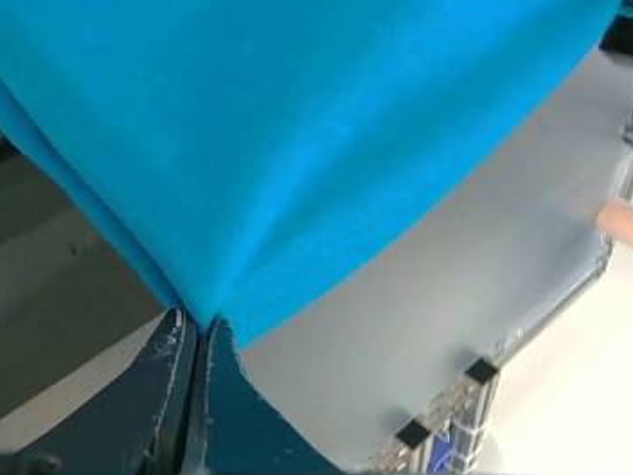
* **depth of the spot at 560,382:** 2.388 m
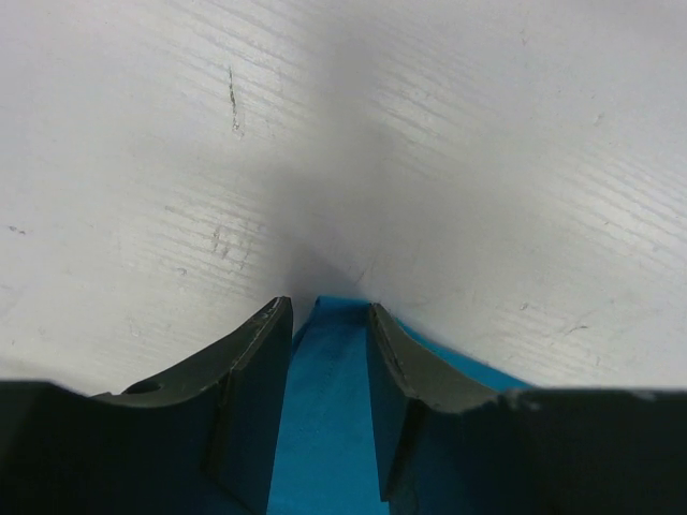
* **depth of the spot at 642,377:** 0.171 m
